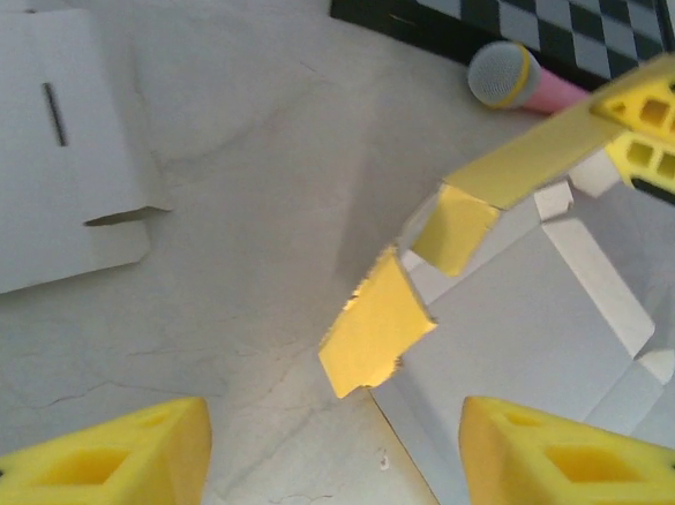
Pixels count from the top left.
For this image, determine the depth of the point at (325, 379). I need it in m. About 0.274 m.
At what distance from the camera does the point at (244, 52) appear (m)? About 0.331 m.
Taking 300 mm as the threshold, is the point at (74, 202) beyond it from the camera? No.
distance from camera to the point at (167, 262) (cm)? About 26.5 cm.
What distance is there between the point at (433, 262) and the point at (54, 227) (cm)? About 19.2 cm.
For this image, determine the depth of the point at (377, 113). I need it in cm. About 35.6 cm.
